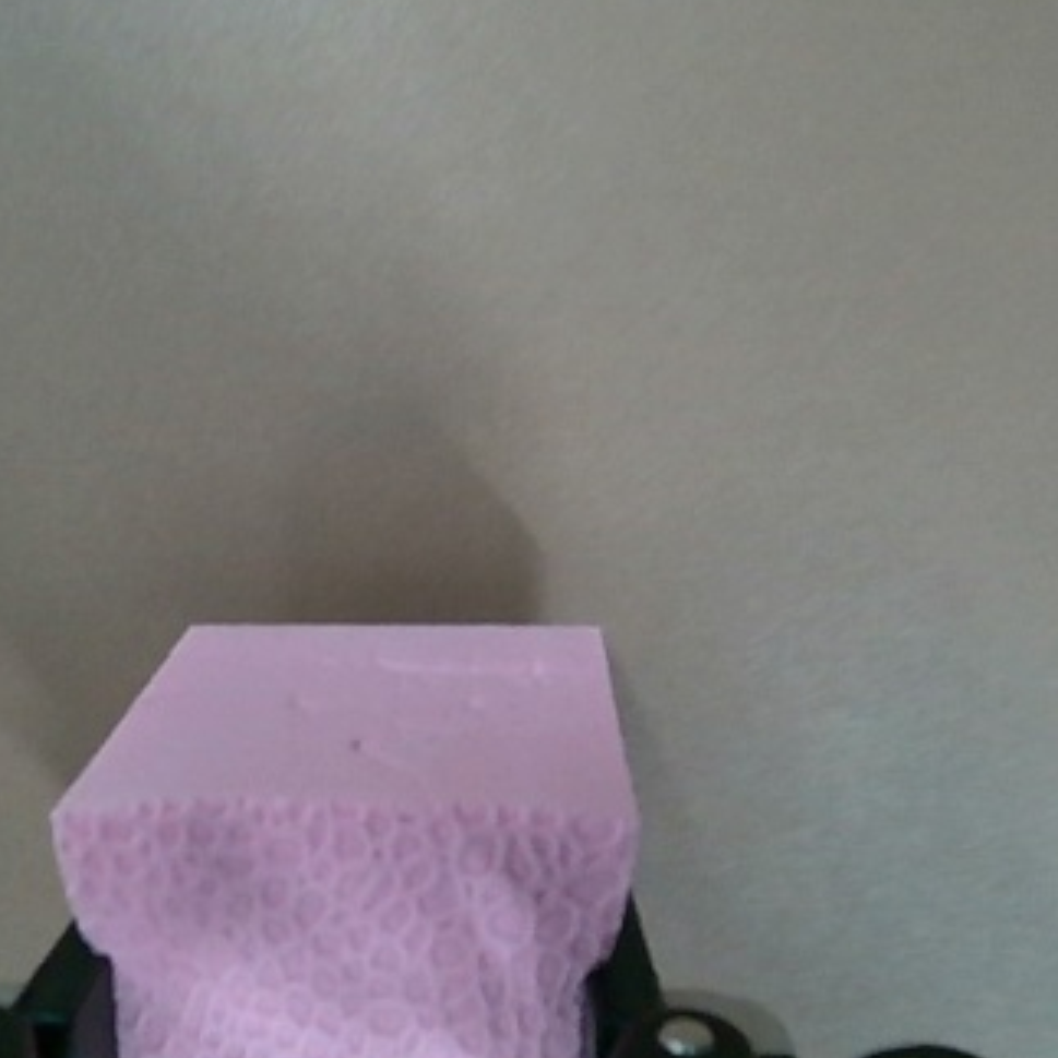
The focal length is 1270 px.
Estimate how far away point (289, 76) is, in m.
0.19
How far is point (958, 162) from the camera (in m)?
0.20
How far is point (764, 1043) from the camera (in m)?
0.12
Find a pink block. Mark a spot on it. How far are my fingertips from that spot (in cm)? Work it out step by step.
Where the fingertips would meet: pixel (362, 972), depth ≈ 16.4 cm
Pink block: pixel (348, 840), depth ≈ 12.7 cm
Ahead = object depth - fingertip depth = 12.7 - 16.4 = -3.7 cm
Right of the fingertips ≈ 0.1 cm
Down from the fingertips ≈ -2.8 cm
Total distance = sqrt(ahead^2 + right^2 + down^2) = sqrt((-3.7)^2 + 0.1^2 + (-2.8)^2) = 4.6 cm
